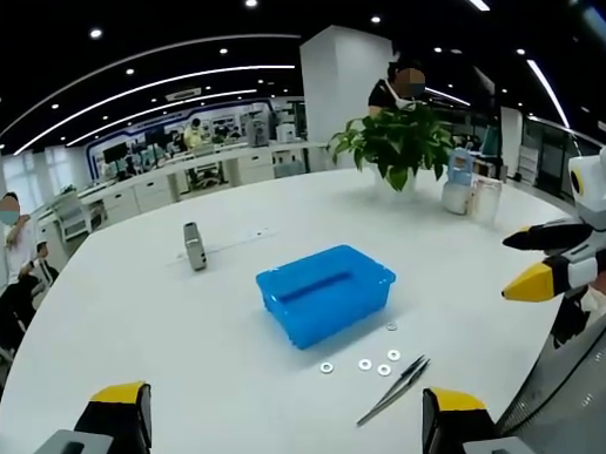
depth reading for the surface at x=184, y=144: 451.8cm
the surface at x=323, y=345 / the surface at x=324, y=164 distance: 344.8cm
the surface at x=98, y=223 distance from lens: 208.3cm
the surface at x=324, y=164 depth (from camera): 355.2cm
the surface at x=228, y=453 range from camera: 15.4cm
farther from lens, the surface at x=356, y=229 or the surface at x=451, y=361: the surface at x=356, y=229
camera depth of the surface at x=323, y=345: 28.7cm
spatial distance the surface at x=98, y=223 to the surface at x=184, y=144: 293.4cm
